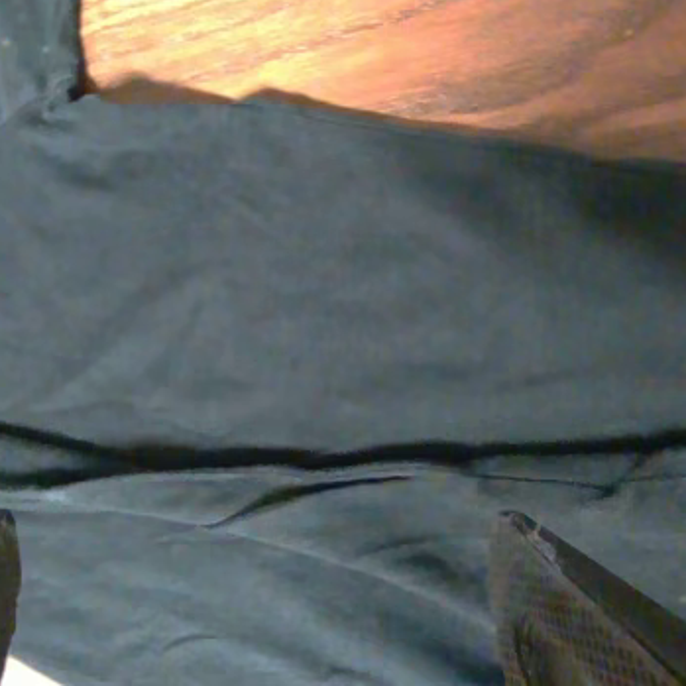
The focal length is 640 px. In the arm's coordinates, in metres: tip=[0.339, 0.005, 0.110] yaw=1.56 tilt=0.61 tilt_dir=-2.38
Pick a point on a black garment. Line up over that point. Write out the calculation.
Black garment: pixel (482, 325)
Spot straight below the gripper: (419, 437)
Offset right in the picture ≈ 0.019 m
Offset up in the picture ≈ 0.036 m
Picture right, in the arm's axes = (cos(yaw), sin(yaw)) = (cos(1.56), sin(1.56)) = (0.011, 1.000)
Picture up, in the arm's axes = (-sin(yaw), cos(yaw)) = (-1.000, 0.011)
Move = offset right × picture right + offset up × picture up = 0.019 × (0.011, 1.000) + 0.036 × (-1.000, 0.011) = (-0.036, 0.019) m
Goal = tip + move = (0.339, 0.005) + (-0.036, 0.019) = (0.303, 0.024) m
Length of the move = √((-0.036)² + 0.019²) = 0.041 m
Lined up before the move (within 0.02 m)? 0.041 ≥ 0.02, so no
